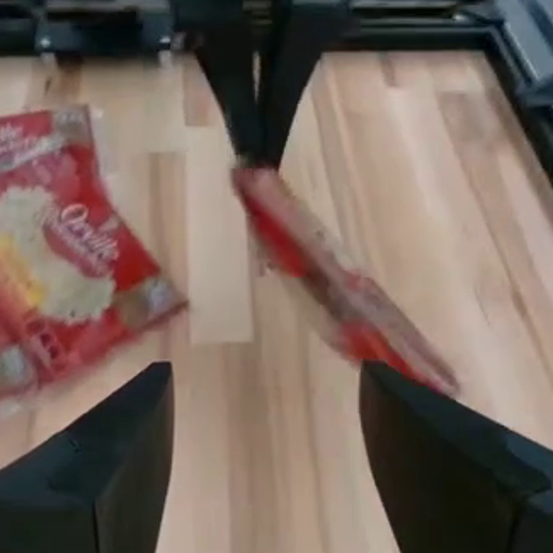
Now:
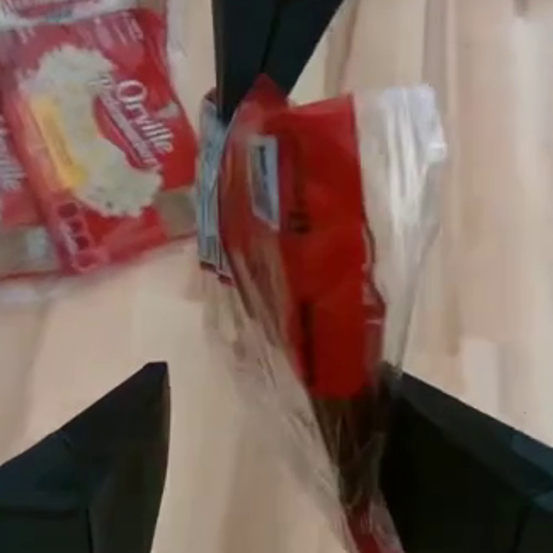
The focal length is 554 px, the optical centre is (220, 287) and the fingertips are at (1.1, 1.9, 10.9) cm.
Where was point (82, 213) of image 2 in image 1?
[49, 326]
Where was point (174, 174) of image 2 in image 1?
[125, 276]
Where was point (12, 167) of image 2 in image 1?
out of view
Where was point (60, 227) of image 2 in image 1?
[31, 342]
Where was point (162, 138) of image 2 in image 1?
[108, 248]
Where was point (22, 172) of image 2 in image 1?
out of view
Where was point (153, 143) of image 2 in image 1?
[102, 253]
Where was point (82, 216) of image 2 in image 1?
[50, 329]
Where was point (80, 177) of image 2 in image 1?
[42, 296]
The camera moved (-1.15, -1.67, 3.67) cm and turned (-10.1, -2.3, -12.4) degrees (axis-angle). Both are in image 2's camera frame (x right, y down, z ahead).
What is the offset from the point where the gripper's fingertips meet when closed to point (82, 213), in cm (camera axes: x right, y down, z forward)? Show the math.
Same point in image 1: (49, 326)
Lens distortion: small
Corrected for the turn = (49, 326) rotated by (10.1, 2.3, 12.4) degrees = (78, 194)
Parallax in y = 194 - 213 = -19 px
Pixels from centre = 194 - 287 = -93 px
Depth = (focal length · move down - pixels from centre · move ahead) / parallax = (554 · (-1.67) - (-93) · 3.67) / (-19) = (-925.18 - (-341.31)) / (-19) = -583.87 / (-19) = 30.7 cm
Right of the camera = (x - centre x) · depth / focal length = (82 - 220) · 30.7 / 554 = -7.6 cm
Down from the camera = (y - centre y) · depth / focal length = (213 - 287) · 30.7 / 554 = -4.1 cm
Offset = (right, down, depth) - fingertips = (-7.6, -4.1, 30.7) - (1.1, 1.9, 10.9) = (-8.7, -6.0, 19.8) cm
Is that point where the fingertips would close? no
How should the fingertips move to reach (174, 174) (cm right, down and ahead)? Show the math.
Same point in image 1: (125, 276)
Lens distortion: small
Corrected for the turn = (125, 276) rotated by (10.1, 2.3, 12.4) degrees = (161, 160)
Parallax in y = 160 - 174 = -14 px
Pixels from centre = 160 - 287 = -127 px
Depth = (focal length · move down - pixels from centre · move ahead) / parallax = (554 · (-1.67) - (-127) · 3.67) / (-14) = (-925.18 - (-466.09)) / (-14) = -459.09 / (-14) = 32.8 cm
Right of the camera = (x - centre x) · depth / focal length = (174 - 220) · 32.8 / 554 = -2.7 cm
Down from the camera = (y - centre y) · depth / focal length = (174 - 287) · 32.8 / 554 = -6.7 cm
Offset = (right, down, depth) - fingertips = (-2.7, -6.7, 32.8) - (1.1, 1.9, 10.9) = (-3.8, -8.6, 21.9) cm
Is that point where the fingertips would close? no
